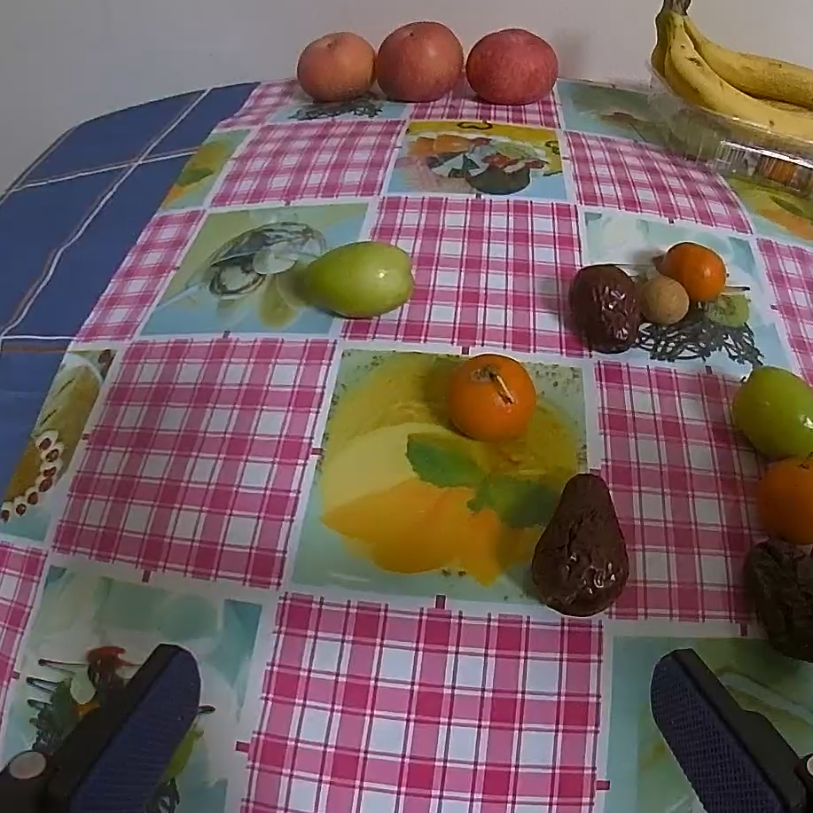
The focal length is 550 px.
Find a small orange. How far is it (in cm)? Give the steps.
Pixel: (492, 391)
Edge pixels: (447, 398), (535, 398)
Span in the image = 535 - 447 = 88 px
Actual span ≈ 3.4 cm
Distance from the camera = focal length * actual span / span in the image = 550 * 3.4 / 88 = 21.2 cm
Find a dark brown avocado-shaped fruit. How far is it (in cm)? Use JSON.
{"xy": [581, 555], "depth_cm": 16.9}
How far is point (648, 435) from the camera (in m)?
0.217
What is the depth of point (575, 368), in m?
0.235
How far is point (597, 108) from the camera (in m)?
0.365
